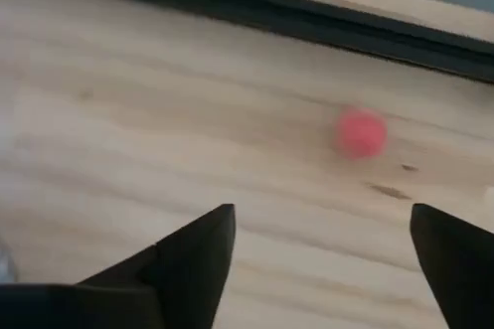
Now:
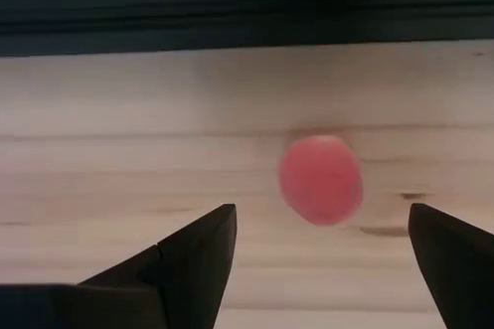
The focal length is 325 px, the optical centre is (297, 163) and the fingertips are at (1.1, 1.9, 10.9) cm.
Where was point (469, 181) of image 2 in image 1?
[443, 165]
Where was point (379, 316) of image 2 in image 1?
[366, 264]
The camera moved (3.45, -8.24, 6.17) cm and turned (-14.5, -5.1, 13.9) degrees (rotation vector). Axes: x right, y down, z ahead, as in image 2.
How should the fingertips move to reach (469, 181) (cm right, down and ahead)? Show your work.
Match in image 1: (443, 165)
Lens distortion: small
Corrected for the turn = (443, 165) rotated by (14.5, 5.1, -13.9) degrees = (472, 37)
Parallax in y = 37 - 181 = -144 px
Pixels from centre = 37 - 163 = -126 px
Depth = (focal length × move down - pixels from centre × move ahead) / parallax = (325 × (-8.24) - (-126) × 6.17) / (-144) = (-2678 - (-777.42)) / (-144) = -1900.58 / (-144) = 13.2 cm
Right of the camera = (x - centre x) × depth / focal length = (469 - 297) × 13.2 / 325 = 7.0 cm
Down from the camera = (y - centre y) × depth / focal length = (181 - 163) × 13.2 / 325 = 0.7 cm
Offset = (right, down, depth) - fingertips = (7.0, 0.7, 13.2) - (1.1, 1.9, 10.9) = (5.9, -1.2, 2.3) cm
Would the fingertips close on that exact spot? no
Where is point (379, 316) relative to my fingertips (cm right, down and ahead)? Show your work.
Match in image 1: (366, 264)
Lens distortion: small
Corrected for the turn = (366, 264) rotated by (14.5, 5.1, -13.9) degrees = (406, 158)
Parallax in y = 158 - 316 = -158 px
Pixels from centre = 158 - 163 = -5 px
Depth = (focal length × move down - pixels from centre × move ahead) / parallax = (325 × (-8.24) - (-5) × 6.17) / (-158) = (-2678 - (-30.85)) / (-158) = -2647.15 / (-158) = 16.8 cm
Right of the camera = (x - centre x) × depth / focal length = (379 - 297) × 16.8 / 325 = 4.2 cm
Down from the camera = (y - centre y) × depth / focal length = (316 - 163) × 16.8 / 325 = 7.9 cm
Offset = (right, down, depth) - fingertips = (4.2, 7.9, 16.8) - (1.1, 1.9, 10.9) = (3.1, 6.0, 5.9) cm
Would the fingertips close on that exact spot? no
